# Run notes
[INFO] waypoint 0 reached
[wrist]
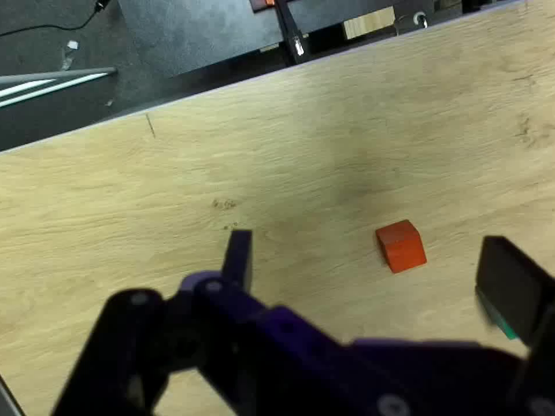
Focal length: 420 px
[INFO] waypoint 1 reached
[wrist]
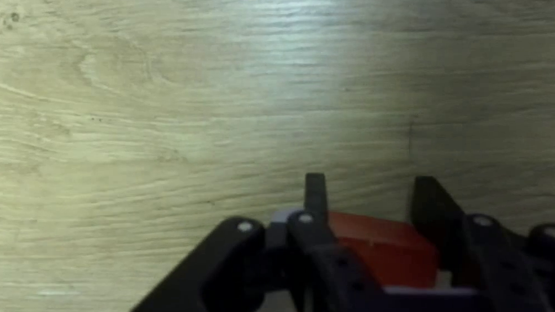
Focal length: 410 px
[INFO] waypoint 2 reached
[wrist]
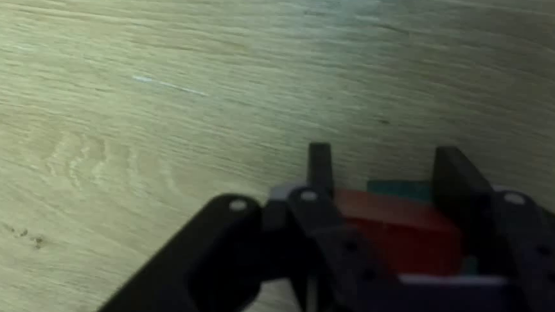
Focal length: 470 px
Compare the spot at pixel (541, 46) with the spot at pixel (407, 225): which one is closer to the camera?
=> the spot at pixel (407, 225)
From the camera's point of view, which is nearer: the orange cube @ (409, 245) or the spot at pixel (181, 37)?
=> the orange cube @ (409, 245)
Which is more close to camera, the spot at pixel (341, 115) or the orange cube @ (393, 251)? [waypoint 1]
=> the orange cube @ (393, 251)
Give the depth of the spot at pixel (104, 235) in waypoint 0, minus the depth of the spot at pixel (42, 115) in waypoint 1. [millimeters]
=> 271 millimetres
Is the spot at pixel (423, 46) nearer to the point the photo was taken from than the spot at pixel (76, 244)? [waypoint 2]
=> yes
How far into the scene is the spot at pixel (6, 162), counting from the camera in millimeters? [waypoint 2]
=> 276 millimetres
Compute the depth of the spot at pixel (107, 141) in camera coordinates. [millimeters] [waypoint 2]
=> 260 millimetres
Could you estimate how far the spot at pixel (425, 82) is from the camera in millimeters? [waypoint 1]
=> 181 millimetres
